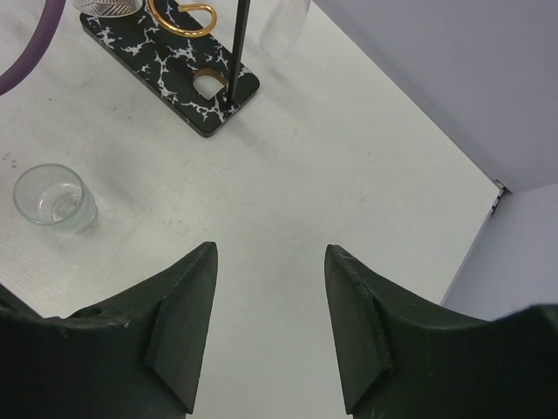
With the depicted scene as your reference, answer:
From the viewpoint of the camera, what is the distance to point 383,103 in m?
0.668

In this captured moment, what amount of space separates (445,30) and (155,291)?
0.653m

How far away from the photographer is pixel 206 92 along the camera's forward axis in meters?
0.552

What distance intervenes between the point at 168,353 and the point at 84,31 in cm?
60.0

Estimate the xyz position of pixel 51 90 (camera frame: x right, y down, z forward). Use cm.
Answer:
(-32.6, -17.1, 49.1)

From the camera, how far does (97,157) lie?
492 millimetres

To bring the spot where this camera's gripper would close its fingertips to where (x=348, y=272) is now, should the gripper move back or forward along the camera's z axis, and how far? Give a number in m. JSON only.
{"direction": "back", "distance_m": 0.043}

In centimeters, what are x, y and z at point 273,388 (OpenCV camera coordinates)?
(-0.6, 26.3, 50.1)

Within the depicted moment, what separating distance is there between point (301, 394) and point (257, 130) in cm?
41.9

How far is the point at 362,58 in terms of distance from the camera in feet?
2.216

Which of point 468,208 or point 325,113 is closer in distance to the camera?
point 325,113

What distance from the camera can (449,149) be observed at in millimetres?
696

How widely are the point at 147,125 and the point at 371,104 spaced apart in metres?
0.410

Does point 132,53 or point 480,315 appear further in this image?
point 480,315

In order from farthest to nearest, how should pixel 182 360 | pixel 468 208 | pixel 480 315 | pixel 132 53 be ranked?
pixel 468 208, pixel 480 315, pixel 132 53, pixel 182 360

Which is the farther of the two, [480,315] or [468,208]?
[468,208]

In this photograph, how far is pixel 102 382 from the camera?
0.057 metres

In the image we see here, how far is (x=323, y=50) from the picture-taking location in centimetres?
65.1

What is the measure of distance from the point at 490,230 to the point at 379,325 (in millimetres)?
742

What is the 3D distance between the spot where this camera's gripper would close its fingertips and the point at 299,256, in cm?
41.1

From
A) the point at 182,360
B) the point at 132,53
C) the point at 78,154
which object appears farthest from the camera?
the point at 132,53

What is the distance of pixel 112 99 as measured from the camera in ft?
1.690

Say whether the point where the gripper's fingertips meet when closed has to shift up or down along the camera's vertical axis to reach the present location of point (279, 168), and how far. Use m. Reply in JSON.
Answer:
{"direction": "up", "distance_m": 0.086}

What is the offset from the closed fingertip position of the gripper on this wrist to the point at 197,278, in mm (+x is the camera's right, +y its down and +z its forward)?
(-23, 4, -38)

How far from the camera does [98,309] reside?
7.7 centimetres

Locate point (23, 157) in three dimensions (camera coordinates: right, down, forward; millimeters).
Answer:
(-346, -69, 464)

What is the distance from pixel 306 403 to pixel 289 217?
283 millimetres
